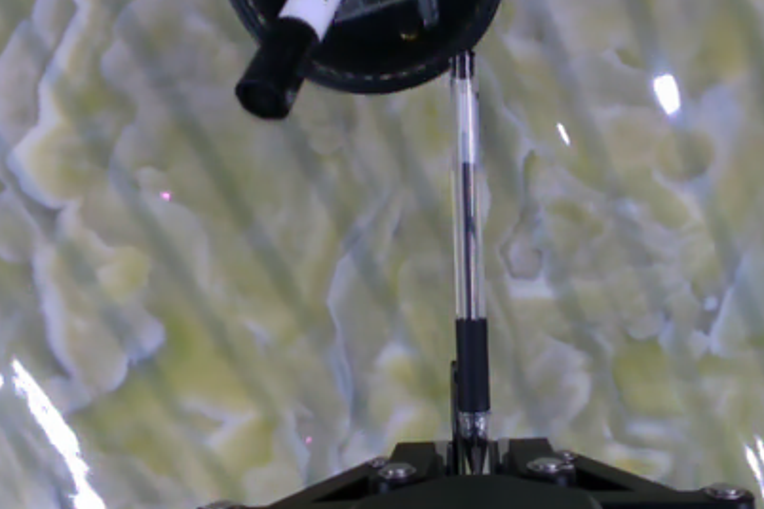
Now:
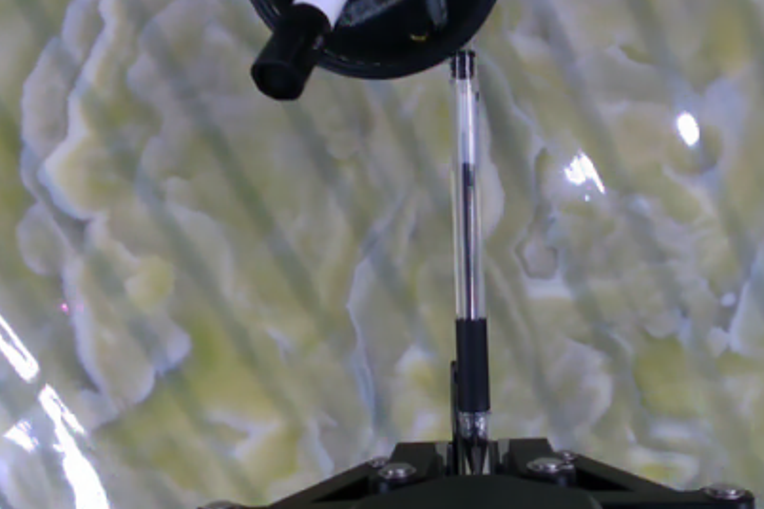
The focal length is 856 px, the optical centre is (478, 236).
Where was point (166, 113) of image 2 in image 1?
[141, 101]
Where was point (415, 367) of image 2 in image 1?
[394, 363]
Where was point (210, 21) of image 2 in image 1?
[188, 9]
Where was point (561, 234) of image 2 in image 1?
[547, 236]
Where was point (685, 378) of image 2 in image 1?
[663, 379]
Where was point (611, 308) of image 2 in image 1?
[593, 310]
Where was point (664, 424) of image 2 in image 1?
[640, 422]
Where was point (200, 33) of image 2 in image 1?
[178, 20]
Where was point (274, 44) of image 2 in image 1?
[261, 60]
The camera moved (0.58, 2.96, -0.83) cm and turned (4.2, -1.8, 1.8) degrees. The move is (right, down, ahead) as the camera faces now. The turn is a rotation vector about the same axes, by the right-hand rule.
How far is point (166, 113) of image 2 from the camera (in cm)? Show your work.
Match in image 1: (141, 101)
Lens distortion: small
With the camera's turn undone = (141, 101) rotated by (-4.2, 1.8, -1.8) degrees = (171, 176)
Disparity in y = 176 - 113 = 63 px
Pixels from centre = 176 - 236 = -60 px
Depth = (focal length * move down - pixels from centre * move ahead) / disparity = (856 * 2.96 - (-60) * (-0.83)) / 63 = (2533.76 - 49.8) / 63 = 2483.96 / 63 = 39.4 cm
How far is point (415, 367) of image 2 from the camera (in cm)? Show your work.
Match in image 1: (394, 363)
Lens distortion: small
With the camera's turn undone = (394, 363) rotated by (-4.2, 1.8, -1.8) degrees = (425, 430)
Disparity in y = 430 - 367 = 63 px
Pixels from centre = 430 - 236 = 194 px
Depth = (focal length * move down - pixels from centre * move ahead) / disparity = (856 * 2.96 - 194 * (-0.83)) / 63 = (2533.76 - (-161.02)) / 63 = 2694.78 / 63 = 42.8 cm
